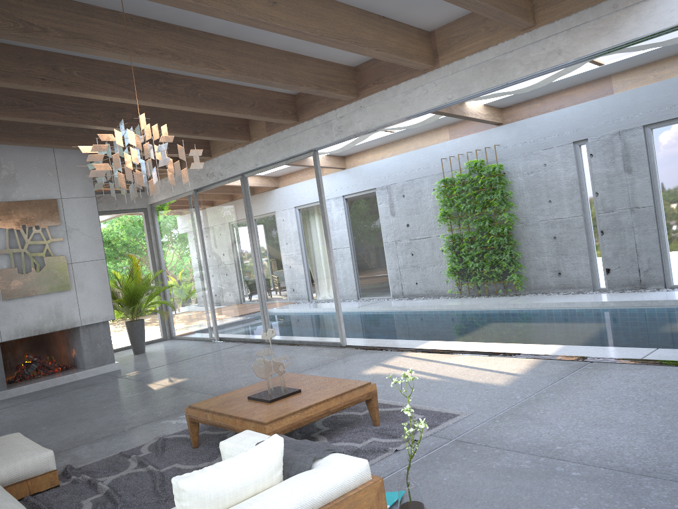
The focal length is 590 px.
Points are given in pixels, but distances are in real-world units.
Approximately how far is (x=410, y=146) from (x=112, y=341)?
23.1ft

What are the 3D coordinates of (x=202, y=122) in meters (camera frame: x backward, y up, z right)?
(-8.33, 1.87, -1.94)

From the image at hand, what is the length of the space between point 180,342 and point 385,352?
5218 mm

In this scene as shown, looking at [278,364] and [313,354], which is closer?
[278,364]

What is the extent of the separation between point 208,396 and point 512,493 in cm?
401

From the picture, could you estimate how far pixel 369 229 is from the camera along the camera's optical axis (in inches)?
527

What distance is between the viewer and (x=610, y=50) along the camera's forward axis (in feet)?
16.7

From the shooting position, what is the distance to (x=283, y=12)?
492 cm

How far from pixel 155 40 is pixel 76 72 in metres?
1.22

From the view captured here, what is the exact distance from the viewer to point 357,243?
1372cm

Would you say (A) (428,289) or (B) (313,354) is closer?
(B) (313,354)

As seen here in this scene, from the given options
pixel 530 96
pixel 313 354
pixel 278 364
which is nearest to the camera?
pixel 278 364

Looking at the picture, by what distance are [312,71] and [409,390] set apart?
368cm

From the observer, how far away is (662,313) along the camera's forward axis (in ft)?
24.6

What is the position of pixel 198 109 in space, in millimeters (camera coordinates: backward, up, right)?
(-7021, 1730, -1674)

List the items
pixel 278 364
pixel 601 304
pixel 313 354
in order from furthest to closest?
pixel 601 304 > pixel 313 354 > pixel 278 364

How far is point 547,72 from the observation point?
5.53m

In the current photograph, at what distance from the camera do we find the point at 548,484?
3.15 meters

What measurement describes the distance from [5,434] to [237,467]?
4.88 m

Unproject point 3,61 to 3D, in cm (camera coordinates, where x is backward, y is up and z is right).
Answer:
(-561, 184, -321)

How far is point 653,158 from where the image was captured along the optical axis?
878 cm

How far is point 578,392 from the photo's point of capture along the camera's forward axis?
461 centimetres

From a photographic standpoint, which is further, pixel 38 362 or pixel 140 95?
pixel 38 362
